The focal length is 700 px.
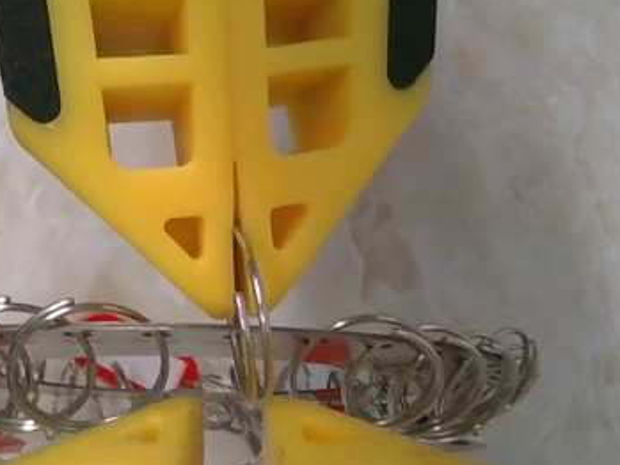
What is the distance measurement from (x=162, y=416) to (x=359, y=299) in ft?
0.684

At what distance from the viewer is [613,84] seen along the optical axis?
14.97 inches

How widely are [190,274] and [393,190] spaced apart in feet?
0.759

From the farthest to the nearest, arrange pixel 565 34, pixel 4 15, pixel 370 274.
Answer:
pixel 565 34, pixel 370 274, pixel 4 15

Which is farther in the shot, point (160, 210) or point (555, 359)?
point (555, 359)

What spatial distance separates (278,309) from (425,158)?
0.102m

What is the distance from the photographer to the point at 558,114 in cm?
36.0

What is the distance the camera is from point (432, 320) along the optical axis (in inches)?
11.68

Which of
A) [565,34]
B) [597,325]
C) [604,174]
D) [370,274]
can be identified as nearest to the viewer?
[370,274]

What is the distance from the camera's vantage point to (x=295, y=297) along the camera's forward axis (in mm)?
280

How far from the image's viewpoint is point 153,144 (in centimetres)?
27.9

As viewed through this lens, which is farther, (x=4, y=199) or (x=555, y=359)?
(x=555, y=359)

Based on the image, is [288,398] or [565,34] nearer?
[288,398]

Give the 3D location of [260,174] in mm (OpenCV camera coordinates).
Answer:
(-6, -7, 86)

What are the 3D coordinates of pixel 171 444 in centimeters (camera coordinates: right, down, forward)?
(-1.5, 2.3, 7.7)

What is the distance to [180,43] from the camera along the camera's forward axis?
0.269 ft

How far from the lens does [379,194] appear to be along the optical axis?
30.9cm

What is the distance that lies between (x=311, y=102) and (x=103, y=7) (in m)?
0.032

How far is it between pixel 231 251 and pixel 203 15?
0.030 meters

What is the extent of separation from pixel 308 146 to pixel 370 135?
0.013 metres

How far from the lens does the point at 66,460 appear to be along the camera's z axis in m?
0.073

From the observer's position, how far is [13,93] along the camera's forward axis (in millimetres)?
74

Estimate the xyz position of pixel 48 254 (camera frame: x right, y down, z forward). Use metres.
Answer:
(-0.097, 0.008, 0.253)
